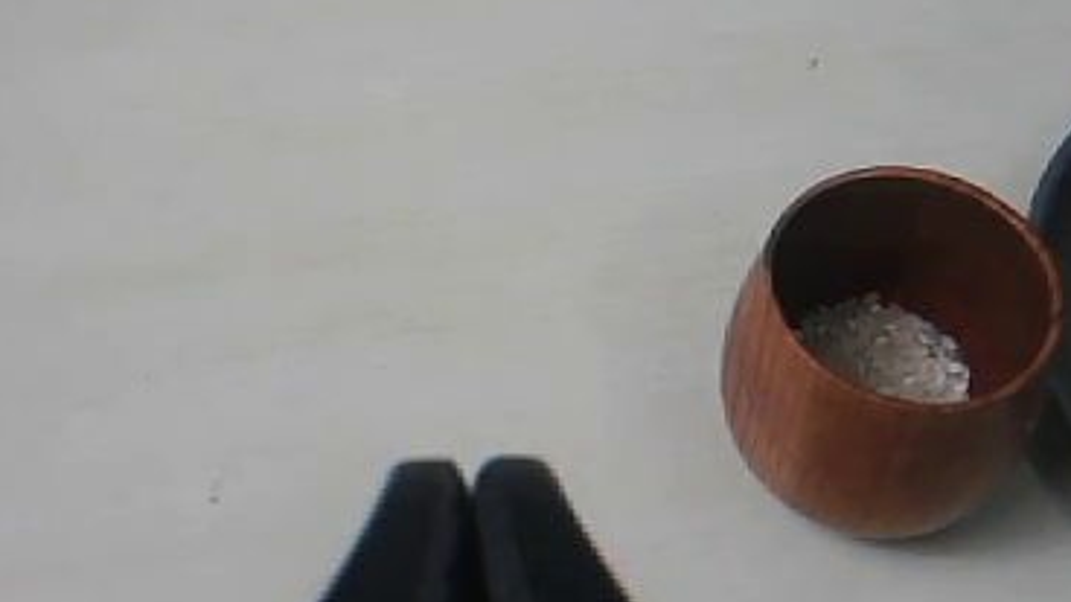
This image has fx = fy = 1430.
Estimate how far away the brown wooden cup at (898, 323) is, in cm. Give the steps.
True size ≈ 9.0 cm
Edges: (832, 524), (948, 176)
Apparent size = sqrt((948 - 832)^2 + (524 - 176)^2) = 367 px
Distance = focal length * true size / apparent size = 1430 * 9.0 / 367 = 35.1 cm
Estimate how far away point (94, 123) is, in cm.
47.0
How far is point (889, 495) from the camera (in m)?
0.34
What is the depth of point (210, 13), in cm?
49.6
